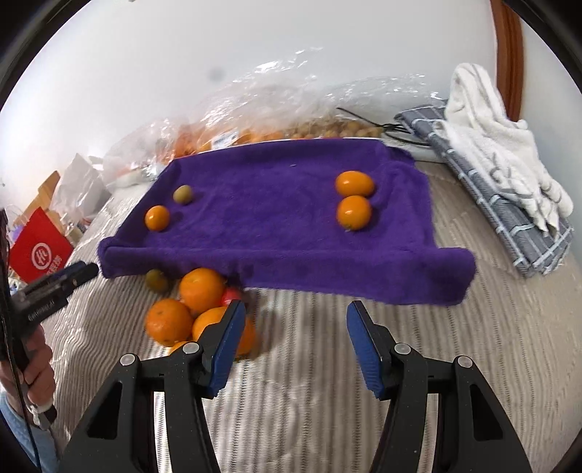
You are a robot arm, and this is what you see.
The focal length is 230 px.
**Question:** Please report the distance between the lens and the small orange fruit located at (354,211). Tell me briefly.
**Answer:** The camera is separated from the small orange fruit located at (354,211) by 19.3 cm.

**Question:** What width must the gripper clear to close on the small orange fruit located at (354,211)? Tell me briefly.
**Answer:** The small orange fruit located at (354,211) measures 3.2 cm across.

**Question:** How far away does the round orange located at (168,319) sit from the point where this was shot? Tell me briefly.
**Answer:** The camera is separated from the round orange located at (168,319) by 14.5 cm.

